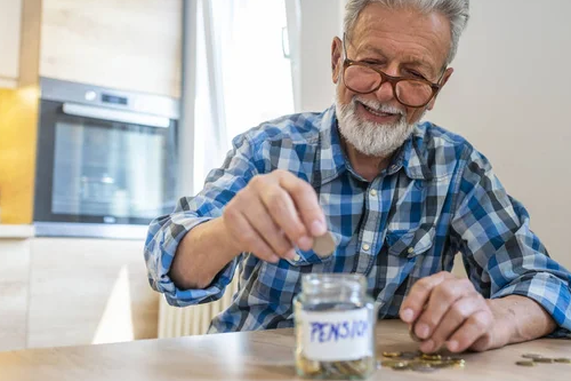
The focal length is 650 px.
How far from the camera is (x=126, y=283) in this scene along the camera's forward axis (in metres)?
2.69

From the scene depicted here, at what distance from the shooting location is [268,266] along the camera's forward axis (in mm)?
1284

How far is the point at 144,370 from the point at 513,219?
0.88m

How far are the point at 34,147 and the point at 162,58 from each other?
2.35ft

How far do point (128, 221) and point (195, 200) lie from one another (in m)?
1.68

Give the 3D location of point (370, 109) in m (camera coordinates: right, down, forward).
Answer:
(0.17, -0.16, 1.32)

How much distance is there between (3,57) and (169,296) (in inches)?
78.4

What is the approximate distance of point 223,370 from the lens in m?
0.67

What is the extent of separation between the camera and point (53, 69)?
8.42 ft

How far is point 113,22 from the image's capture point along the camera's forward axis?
109 inches

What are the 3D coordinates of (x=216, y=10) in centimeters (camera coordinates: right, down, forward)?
(-31, -80, 289)

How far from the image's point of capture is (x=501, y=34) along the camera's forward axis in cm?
164

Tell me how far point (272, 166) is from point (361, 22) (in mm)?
345

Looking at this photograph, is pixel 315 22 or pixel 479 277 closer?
pixel 479 277

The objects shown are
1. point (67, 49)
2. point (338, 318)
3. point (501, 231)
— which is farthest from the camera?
point (67, 49)

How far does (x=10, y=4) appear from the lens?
266cm

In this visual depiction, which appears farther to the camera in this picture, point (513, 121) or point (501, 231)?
point (513, 121)

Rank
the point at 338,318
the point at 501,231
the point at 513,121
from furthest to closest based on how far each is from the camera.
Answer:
1. the point at 513,121
2. the point at 501,231
3. the point at 338,318

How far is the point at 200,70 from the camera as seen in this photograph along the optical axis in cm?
294

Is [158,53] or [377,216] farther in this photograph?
[158,53]

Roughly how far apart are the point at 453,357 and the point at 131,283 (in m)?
2.08

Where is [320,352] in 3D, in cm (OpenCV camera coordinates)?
(3, 15, 62)

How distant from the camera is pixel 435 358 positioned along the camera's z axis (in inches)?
31.3
